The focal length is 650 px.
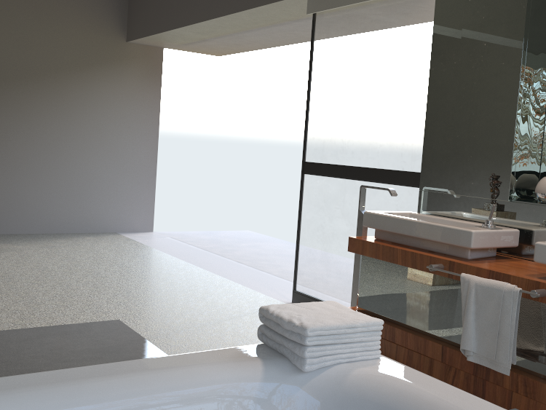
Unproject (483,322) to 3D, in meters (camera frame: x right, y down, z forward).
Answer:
(0.88, 0.50, 2.74)

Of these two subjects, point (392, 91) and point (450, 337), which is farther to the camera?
point (392, 91)

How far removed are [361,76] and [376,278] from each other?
153 inches

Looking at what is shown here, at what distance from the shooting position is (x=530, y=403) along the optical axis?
105 inches

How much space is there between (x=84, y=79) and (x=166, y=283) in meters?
3.32

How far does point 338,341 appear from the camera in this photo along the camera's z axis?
2042 mm

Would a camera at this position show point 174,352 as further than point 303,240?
No

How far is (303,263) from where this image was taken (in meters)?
11.4

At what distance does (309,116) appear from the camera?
7.64m

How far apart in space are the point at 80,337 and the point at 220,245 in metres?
3.78

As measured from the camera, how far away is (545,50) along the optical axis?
3296mm

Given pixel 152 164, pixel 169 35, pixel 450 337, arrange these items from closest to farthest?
pixel 450 337 → pixel 169 35 → pixel 152 164

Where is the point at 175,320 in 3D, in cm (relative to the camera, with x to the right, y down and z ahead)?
(-64, 75, 424)

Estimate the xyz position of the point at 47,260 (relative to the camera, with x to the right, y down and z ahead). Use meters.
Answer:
(-2.07, 0.51, 5.91)

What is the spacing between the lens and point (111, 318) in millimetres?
4173

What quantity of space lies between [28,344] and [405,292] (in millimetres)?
2058

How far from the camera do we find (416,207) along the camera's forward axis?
6149 millimetres

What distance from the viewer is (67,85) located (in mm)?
7391

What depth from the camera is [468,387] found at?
2.91 m

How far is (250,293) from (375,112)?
263 centimetres

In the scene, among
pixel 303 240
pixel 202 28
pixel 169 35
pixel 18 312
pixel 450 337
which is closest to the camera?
pixel 450 337

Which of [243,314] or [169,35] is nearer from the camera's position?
[243,314]

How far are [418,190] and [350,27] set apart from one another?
5.33m
